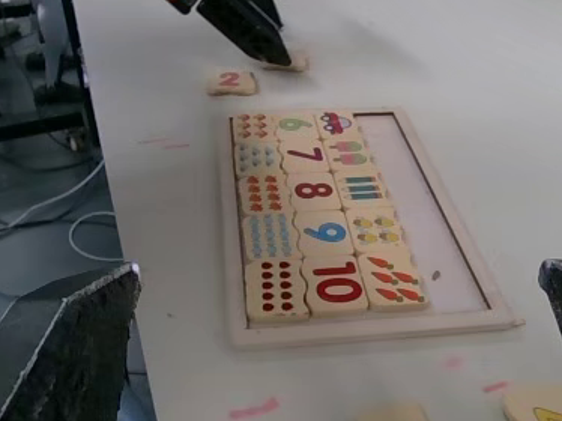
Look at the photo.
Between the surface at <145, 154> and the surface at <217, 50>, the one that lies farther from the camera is the surface at <217, 50>.
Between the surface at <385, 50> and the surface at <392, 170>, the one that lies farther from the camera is the surface at <385, 50>.
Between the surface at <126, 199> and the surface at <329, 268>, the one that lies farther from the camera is the surface at <126, 199>.
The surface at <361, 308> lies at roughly 26.6cm from the camera.
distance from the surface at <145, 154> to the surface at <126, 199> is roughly 4.6cm
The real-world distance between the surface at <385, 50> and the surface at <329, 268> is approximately 26.6cm.
